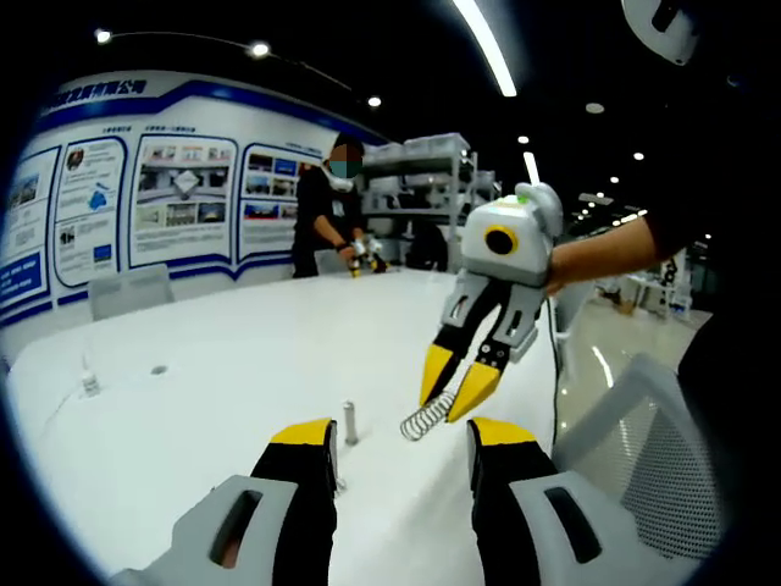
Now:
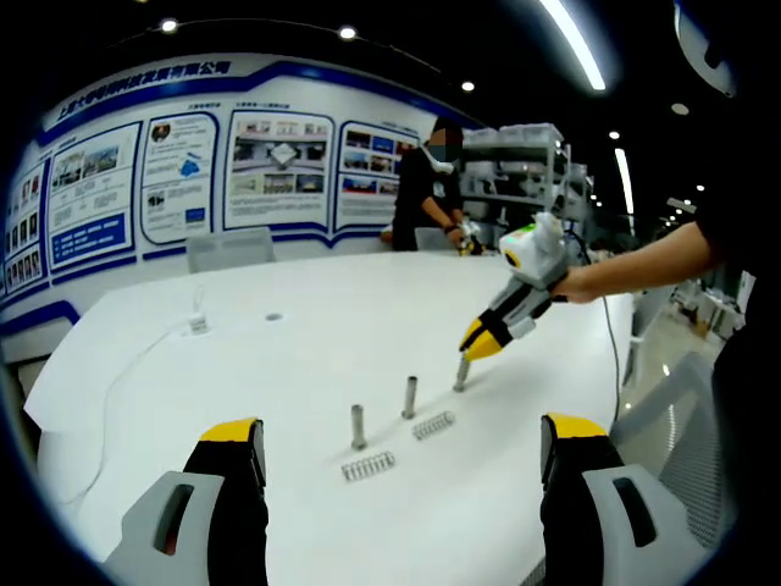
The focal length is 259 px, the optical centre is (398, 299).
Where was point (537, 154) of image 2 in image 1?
[442, 165]
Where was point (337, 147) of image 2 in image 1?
[239, 171]
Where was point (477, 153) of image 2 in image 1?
[381, 168]
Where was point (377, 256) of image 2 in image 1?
[276, 286]
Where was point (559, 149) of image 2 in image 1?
[465, 158]
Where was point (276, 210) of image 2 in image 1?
[179, 243]
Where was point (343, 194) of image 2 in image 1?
[245, 222]
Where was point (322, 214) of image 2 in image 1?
[225, 244]
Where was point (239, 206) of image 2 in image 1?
[143, 241]
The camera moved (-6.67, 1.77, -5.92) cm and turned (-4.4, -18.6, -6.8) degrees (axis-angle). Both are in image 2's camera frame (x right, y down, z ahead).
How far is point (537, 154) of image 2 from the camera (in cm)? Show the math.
In image 1: (442, 165)
Lens distortion: too large to triangulate
Depth ≈ 200.6 cm
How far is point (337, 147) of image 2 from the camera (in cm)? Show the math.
In image 1: (239, 171)
Lens distortion: too large to triangulate
Depth ≈ 204.8 cm
